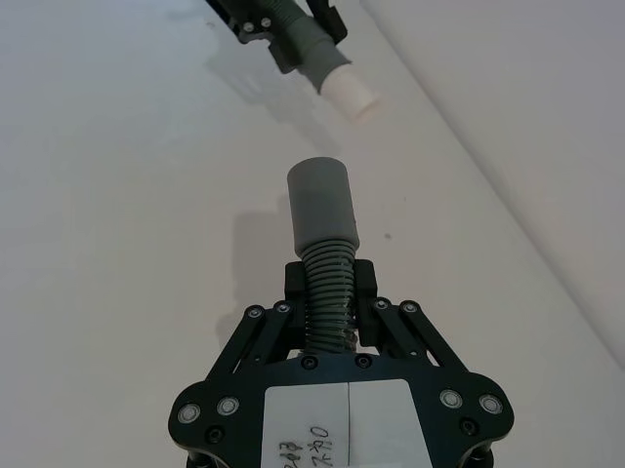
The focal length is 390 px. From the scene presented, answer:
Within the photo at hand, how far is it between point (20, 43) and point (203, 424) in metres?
0.33

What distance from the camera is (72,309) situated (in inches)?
8.43

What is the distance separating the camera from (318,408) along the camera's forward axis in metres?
0.10

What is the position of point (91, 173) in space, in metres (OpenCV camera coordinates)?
(-0.149, -0.041, 0.254)

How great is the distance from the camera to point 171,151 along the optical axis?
0.28 meters

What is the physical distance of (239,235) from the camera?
0.26 meters

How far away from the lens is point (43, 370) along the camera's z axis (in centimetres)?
19.8

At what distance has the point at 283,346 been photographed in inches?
5.65

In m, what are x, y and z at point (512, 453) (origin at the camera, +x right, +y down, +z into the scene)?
(0.124, 0.139, 0.239)

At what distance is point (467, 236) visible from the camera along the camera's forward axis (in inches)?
12.07

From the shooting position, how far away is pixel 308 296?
0.16 m

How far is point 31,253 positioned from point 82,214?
35mm

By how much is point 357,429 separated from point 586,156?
1.178 feet

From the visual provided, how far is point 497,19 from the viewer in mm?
365

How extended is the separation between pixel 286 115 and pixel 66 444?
25.7 cm

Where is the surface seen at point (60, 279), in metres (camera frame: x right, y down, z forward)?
(-0.147, 0.026, 0.220)

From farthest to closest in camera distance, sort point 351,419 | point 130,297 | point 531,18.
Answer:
point 531,18 > point 130,297 > point 351,419

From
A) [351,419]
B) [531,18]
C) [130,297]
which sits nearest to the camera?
[351,419]

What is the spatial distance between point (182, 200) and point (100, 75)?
0.421 feet

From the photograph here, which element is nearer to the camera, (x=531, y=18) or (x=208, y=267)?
(x=208, y=267)

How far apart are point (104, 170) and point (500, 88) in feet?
1.21

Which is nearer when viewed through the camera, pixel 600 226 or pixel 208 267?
pixel 208 267
